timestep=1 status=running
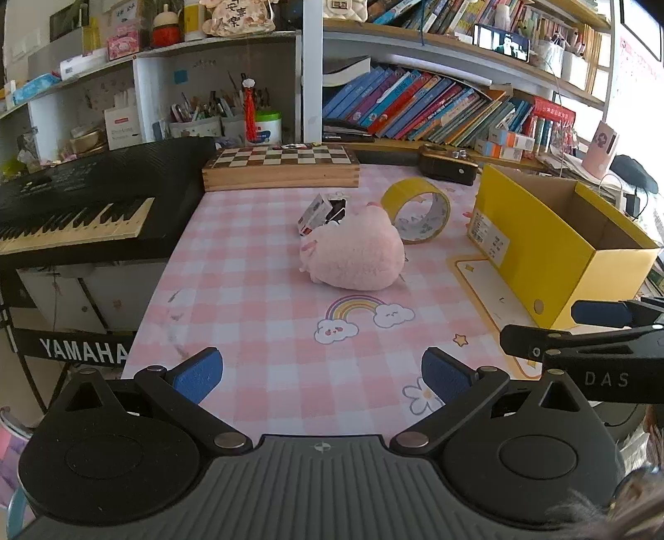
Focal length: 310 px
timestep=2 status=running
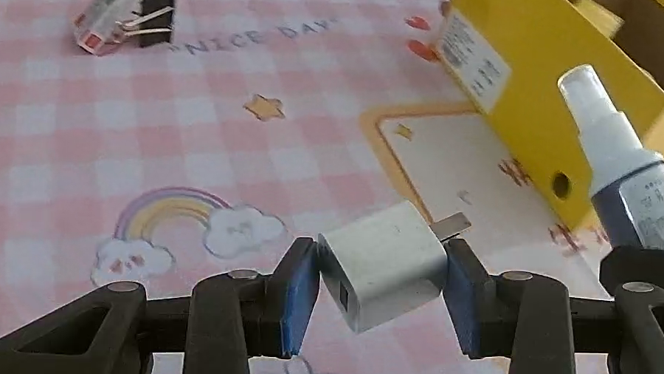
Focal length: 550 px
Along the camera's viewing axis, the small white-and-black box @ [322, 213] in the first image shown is 40.0 cm out.
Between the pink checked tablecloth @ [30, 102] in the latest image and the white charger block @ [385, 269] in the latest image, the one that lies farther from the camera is the pink checked tablecloth.
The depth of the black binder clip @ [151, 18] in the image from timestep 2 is 36.8 cm.
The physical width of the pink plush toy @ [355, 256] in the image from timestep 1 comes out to 10.3 cm.
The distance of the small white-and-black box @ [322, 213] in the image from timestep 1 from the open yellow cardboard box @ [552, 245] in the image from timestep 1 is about 28.6 cm.
